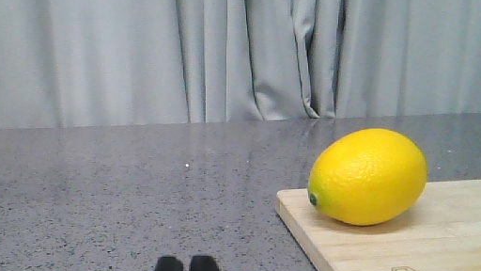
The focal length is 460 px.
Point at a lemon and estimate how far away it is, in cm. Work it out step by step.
Position in the image: (368, 176)
Opposite edges: (330, 216), (408, 137)
Size in the image = sqrt((408 - 330)**2 + (216 - 137)**2) = 111 px
Real size ~ 7.9 cm
Depth = focal length * real size / size in the image = 460 * 7.9 / 111 = 32.7 cm
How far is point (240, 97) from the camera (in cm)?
71.5
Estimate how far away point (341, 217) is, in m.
0.32
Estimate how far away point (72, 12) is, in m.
0.67
